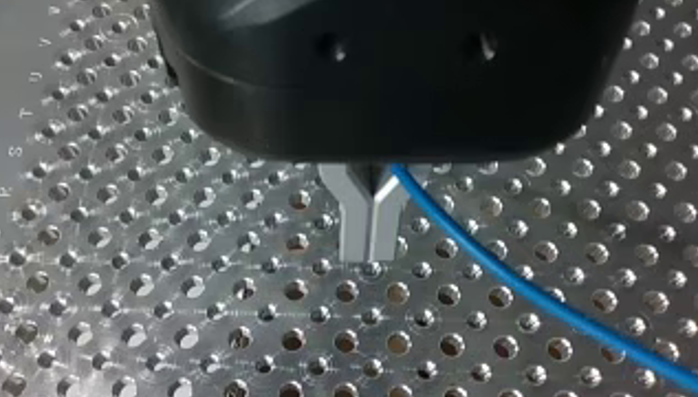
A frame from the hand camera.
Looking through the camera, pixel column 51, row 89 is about 300 mm away.
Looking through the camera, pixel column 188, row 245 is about 268 mm away.
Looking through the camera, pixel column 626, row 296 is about 267 mm away.
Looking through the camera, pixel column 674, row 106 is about 311 mm away.
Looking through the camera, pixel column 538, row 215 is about 283 mm away.
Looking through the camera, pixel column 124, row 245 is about 266 mm away.
